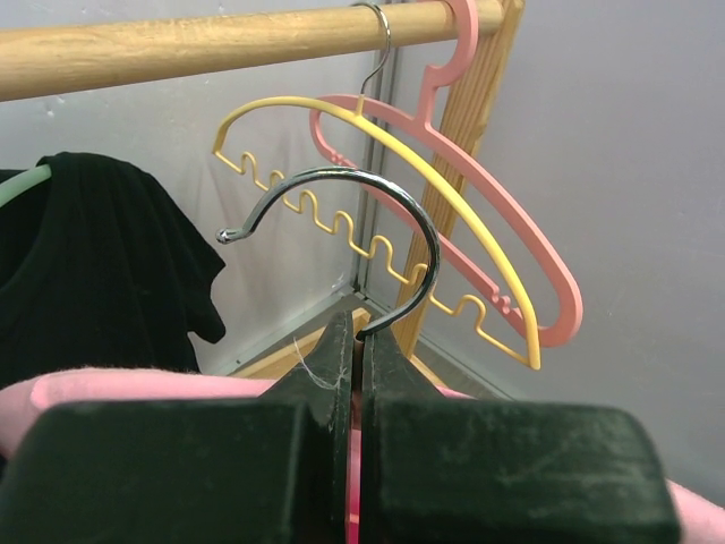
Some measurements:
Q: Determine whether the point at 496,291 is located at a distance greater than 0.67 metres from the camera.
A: no
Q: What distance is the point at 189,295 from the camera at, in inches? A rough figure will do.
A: 18 inches
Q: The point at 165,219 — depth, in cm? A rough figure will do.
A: 42 centimetres
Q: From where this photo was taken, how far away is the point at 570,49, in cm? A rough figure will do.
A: 52 centimetres
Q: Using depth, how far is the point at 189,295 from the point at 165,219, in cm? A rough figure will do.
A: 8 centimetres
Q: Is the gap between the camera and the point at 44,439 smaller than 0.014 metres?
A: no
